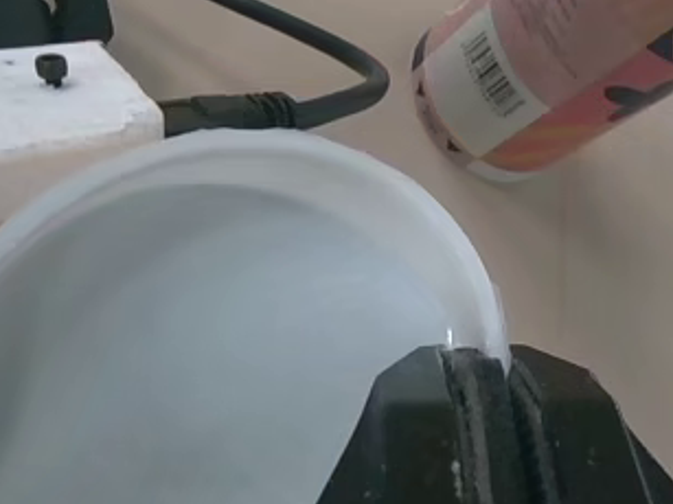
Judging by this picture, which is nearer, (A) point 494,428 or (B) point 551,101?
(A) point 494,428

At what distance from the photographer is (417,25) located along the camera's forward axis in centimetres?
32.3

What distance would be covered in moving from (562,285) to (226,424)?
235mm

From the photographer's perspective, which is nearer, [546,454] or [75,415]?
[546,454]

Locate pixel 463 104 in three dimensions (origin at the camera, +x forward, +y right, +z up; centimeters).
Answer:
(29.5, 4.4, 5.0)

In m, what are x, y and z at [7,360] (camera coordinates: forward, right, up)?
(0.095, -0.036, -0.012)

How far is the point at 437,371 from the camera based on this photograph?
8.0 cm

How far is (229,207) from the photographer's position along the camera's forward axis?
0.335ft

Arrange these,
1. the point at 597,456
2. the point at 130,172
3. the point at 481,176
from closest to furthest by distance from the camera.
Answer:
the point at 597,456, the point at 130,172, the point at 481,176

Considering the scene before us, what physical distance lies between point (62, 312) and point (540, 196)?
25.3 cm

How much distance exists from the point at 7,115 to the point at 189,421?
0.249 feet

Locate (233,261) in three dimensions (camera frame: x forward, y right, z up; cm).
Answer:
(10.5, -1.2, -0.1)

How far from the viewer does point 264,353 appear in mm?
106

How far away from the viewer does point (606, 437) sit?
0.068m

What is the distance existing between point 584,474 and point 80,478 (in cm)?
6.0

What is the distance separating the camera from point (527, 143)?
292 mm

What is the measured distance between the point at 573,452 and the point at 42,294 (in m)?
0.060

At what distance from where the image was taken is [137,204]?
9.8 centimetres

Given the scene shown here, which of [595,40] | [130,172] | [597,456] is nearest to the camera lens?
[597,456]

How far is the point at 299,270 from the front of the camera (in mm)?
106

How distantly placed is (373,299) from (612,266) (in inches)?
9.78

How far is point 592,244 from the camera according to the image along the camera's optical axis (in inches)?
12.97

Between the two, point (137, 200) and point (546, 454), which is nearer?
point (546, 454)
